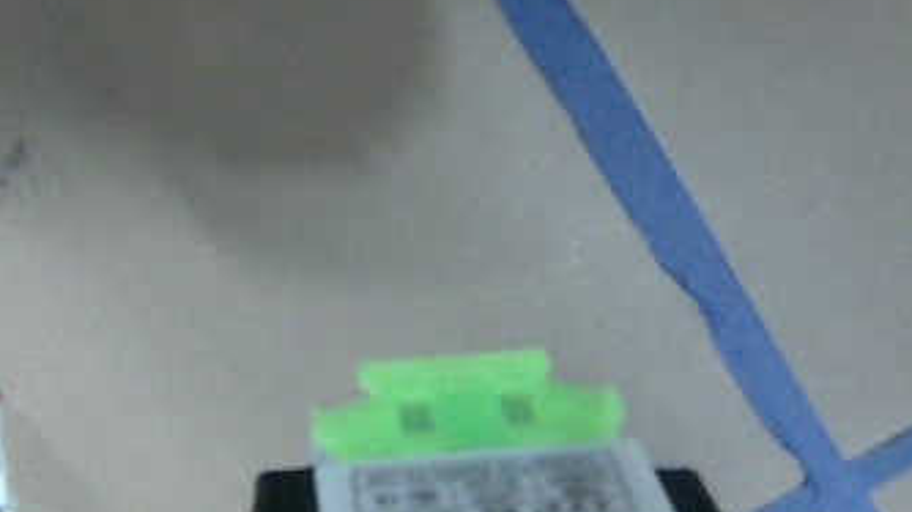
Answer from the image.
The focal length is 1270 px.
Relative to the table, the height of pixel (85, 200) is 0 millimeters.
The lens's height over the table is 189 millimeters.
